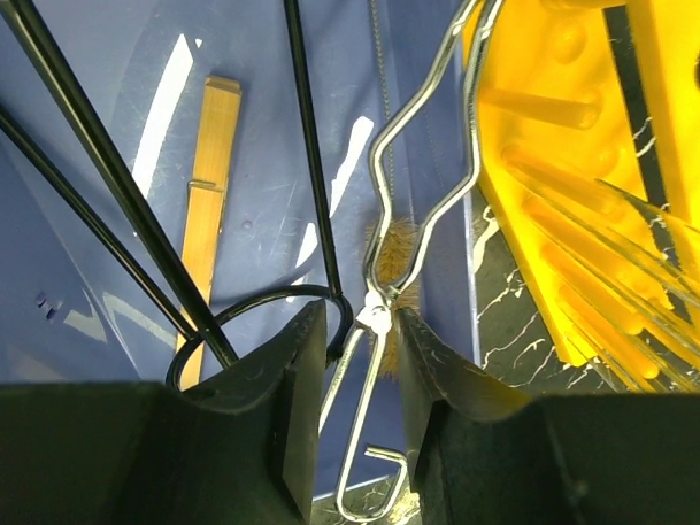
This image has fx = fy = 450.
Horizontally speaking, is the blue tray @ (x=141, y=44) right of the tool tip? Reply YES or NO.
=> NO
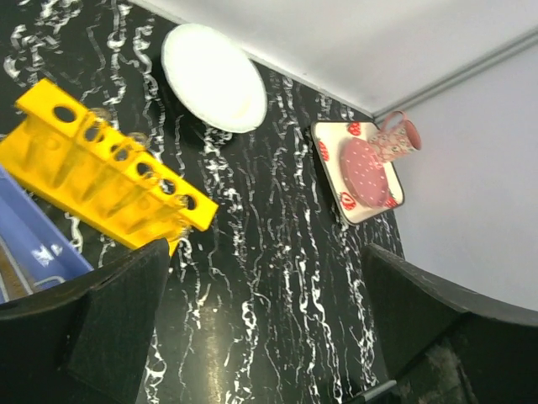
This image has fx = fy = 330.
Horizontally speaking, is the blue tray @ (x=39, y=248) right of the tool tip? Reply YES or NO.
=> NO
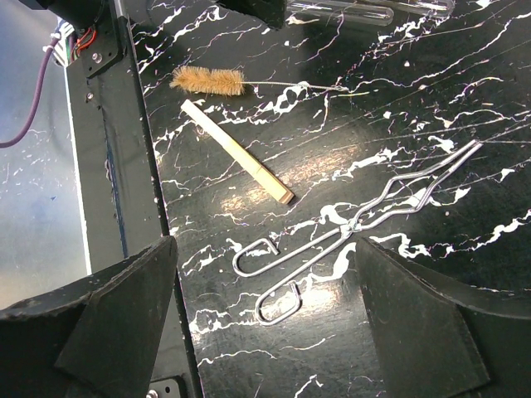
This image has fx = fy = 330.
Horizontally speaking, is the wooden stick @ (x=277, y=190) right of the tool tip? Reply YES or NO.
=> YES
